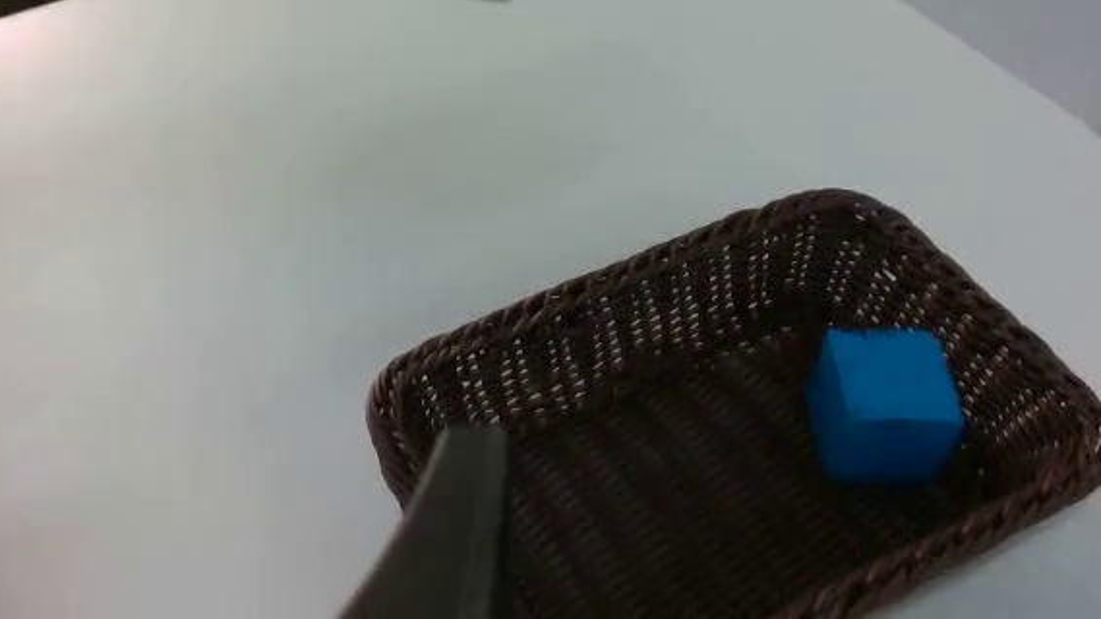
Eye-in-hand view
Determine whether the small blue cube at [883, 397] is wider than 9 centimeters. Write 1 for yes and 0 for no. 0
